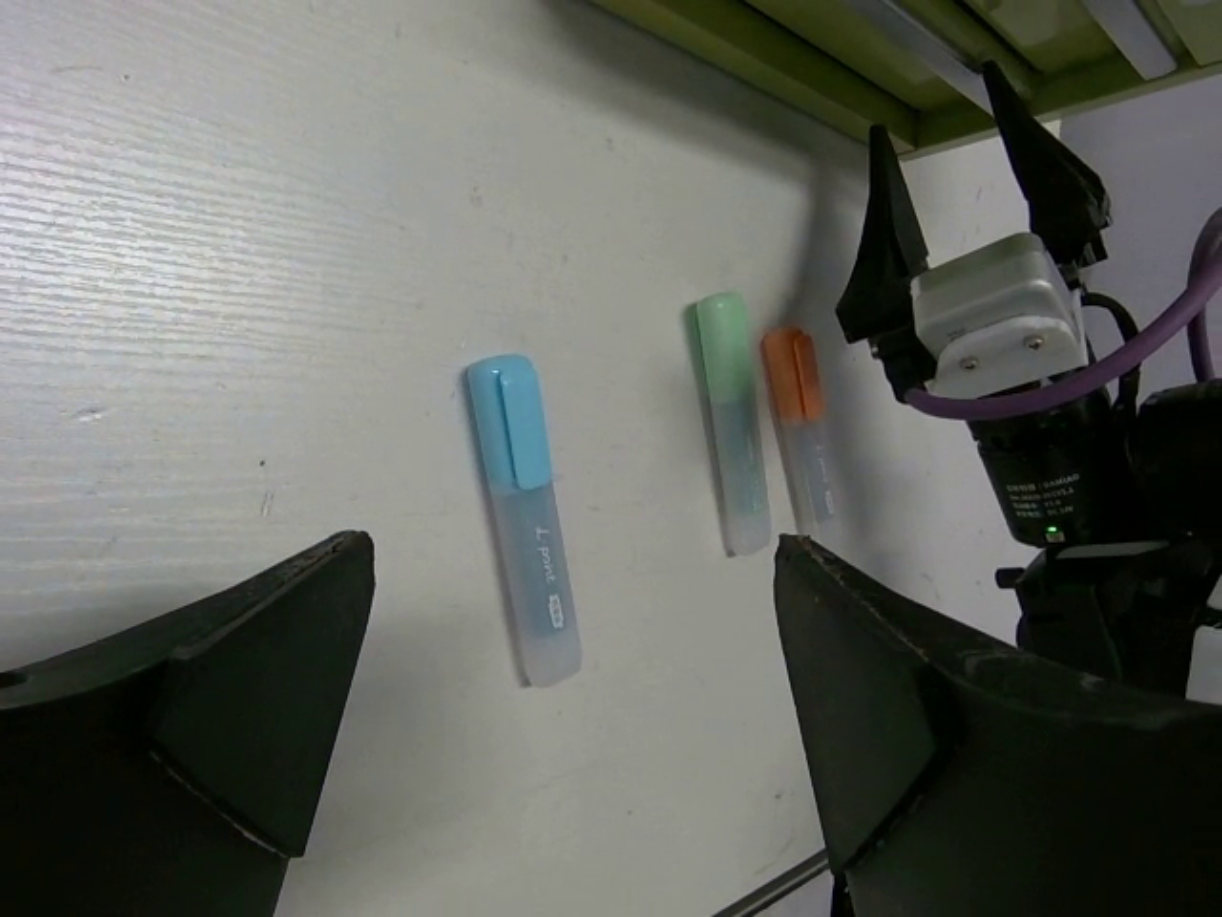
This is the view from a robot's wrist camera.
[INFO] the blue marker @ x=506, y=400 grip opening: 2.1 centimeters.
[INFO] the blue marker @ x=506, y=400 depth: 24.7 centimeters.
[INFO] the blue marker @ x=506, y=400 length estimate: 11.9 centimeters.
